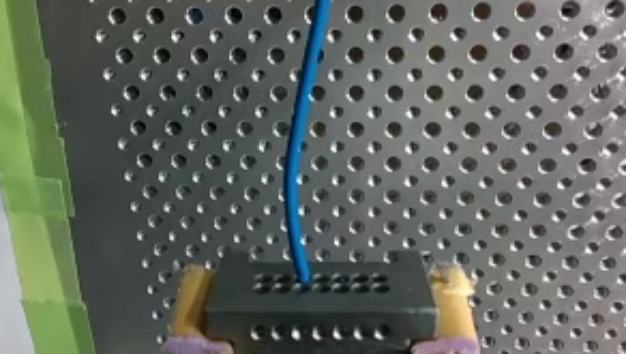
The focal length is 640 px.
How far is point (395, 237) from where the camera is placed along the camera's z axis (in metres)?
0.37

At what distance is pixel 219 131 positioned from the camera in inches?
13.76

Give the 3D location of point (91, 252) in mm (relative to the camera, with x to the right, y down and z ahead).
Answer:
(-136, 46, 396)

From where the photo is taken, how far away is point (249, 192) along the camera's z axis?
0.37m

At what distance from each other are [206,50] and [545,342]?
26.4 cm

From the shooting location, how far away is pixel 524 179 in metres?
0.35

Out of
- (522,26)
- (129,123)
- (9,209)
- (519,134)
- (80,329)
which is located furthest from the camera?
(80,329)

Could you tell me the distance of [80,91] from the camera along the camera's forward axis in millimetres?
349

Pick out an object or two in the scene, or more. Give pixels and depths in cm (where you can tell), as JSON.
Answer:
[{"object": "perforated metal table", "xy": [609, 136], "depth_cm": 32.7}, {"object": "thin blue cable", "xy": [299, 136]}, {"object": "black rectangular multi-hole connector", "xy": [320, 312]}]

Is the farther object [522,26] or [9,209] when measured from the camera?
[9,209]

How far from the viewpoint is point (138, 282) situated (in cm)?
40.3

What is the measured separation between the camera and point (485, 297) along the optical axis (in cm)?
38.3

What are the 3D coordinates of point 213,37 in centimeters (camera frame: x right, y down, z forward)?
(-5.0, -7.0, 32.9)

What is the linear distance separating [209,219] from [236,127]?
0.205ft

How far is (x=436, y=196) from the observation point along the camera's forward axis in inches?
13.94

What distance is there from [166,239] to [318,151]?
11.1 centimetres

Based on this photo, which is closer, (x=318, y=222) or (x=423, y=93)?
(x=423, y=93)

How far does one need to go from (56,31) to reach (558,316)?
0.33m
